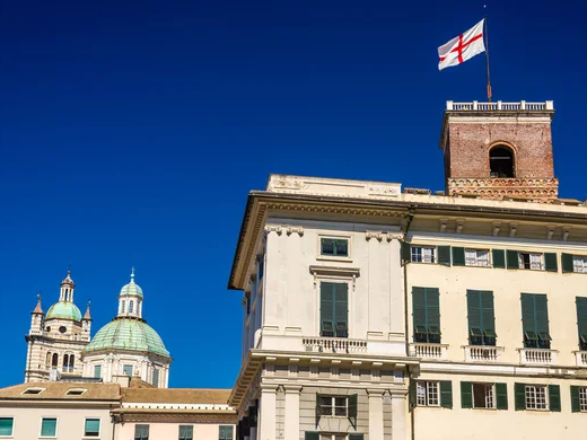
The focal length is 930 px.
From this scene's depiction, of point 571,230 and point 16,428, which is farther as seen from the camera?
point 16,428

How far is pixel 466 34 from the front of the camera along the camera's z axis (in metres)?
55.1

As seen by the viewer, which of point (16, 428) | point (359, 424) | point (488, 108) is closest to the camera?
point (359, 424)

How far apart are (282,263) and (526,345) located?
1222 centimetres

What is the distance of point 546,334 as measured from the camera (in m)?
44.1

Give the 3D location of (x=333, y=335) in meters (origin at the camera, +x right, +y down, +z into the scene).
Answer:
(1.82, 5.24, 42.04)

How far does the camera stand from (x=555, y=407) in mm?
42637

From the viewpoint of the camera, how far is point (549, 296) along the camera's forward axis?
1765 inches

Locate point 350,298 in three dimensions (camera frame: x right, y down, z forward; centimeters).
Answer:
(263, 362, 4285)

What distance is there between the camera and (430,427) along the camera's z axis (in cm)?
4165

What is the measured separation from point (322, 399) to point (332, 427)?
4.18 feet

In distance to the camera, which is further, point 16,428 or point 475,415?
point 16,428

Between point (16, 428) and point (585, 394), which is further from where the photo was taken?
point (16, 428)

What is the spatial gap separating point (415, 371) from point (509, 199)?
10824mm

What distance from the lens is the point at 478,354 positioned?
1707 inches

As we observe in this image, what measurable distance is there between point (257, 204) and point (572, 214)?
15470mm

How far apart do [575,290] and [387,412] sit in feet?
38.0

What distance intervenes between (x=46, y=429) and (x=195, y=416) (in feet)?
37.6

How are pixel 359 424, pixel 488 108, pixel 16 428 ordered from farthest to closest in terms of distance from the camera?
pixel 16 428, pixel 488 108, pixel 359 424

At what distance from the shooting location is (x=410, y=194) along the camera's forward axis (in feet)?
152

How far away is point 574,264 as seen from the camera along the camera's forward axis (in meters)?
45.7

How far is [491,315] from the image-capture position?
4411cm

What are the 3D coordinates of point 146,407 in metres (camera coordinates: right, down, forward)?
(-11.56, 14.75, 72.96)
